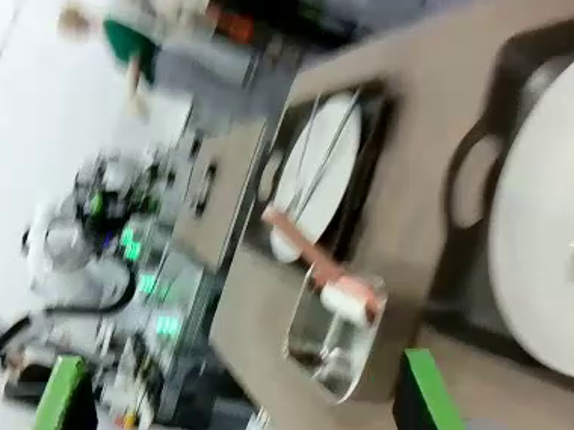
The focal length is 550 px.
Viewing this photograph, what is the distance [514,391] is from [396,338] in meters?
0.145

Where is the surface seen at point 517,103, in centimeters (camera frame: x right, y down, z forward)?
(22.2, -10.7, 48.9)

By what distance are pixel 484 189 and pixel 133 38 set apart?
2.556m

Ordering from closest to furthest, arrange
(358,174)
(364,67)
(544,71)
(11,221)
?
(544,71)
(358,174)
(364,67)
(11,221)

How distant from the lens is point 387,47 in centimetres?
79.1

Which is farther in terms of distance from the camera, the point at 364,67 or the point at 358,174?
the point at 364,67

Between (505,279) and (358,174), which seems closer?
(505,279)

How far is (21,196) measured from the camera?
4.028m

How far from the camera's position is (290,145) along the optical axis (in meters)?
1.042

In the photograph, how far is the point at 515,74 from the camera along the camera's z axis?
48.9cm

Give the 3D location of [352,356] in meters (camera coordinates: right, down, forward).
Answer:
(0.077, 0.164, 0.621)

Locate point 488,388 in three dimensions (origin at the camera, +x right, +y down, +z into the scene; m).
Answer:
(0.167, 0.141, 0.416)

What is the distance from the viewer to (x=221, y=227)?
217.6 cm

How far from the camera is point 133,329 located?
82.06 inches

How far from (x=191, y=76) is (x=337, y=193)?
8.252 ft

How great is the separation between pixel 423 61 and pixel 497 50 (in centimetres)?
18.6

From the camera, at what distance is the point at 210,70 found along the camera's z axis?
10.138 ft

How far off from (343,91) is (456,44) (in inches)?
9.56

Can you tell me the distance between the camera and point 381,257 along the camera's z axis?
637 mm

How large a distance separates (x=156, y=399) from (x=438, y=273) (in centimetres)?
180.3

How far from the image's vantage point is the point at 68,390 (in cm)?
11.6

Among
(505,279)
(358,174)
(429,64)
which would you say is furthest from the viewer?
(358,174)

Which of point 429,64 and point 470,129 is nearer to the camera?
point 470,129
